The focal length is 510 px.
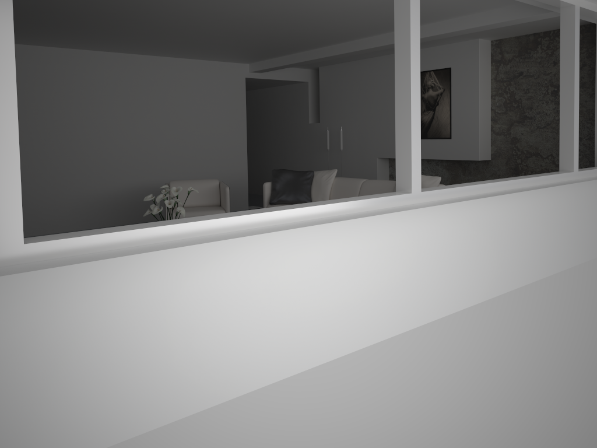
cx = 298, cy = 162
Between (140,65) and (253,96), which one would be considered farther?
(253,96)

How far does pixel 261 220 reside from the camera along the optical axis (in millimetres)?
2147

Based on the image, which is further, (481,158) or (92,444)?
(481,158)

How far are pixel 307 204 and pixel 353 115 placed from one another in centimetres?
652

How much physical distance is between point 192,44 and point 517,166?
182 inches

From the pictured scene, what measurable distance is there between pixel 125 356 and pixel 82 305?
30 cm

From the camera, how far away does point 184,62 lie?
26.4 ft

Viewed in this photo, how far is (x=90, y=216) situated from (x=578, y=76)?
20.4 ft

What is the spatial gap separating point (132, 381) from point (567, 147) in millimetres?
3506

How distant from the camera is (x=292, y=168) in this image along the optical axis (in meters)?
10.2

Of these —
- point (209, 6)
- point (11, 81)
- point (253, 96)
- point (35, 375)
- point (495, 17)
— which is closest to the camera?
point (11, 81)

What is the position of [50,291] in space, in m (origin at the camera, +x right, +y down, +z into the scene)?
(-0.93, 0.49, 1.93)

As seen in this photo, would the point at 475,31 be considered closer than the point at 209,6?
No

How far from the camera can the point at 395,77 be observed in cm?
281

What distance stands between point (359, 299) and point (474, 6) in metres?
3.44

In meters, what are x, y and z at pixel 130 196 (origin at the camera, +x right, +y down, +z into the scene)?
(-2.48, 0.51, 7.58)

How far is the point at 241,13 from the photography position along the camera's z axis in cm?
519

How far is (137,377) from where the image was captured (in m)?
2.16

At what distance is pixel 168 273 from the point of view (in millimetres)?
2231

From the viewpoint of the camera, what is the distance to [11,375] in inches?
73.3

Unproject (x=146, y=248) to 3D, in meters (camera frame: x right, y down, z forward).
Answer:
(-0.53, 0.30, 1.78)

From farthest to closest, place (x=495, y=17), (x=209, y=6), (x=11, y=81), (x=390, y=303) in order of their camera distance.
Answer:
(x=495, y=17) → (x=209, y=6) → (x=390, y=303) → (x=11, y=81)

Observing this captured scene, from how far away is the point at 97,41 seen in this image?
6509 millimetres
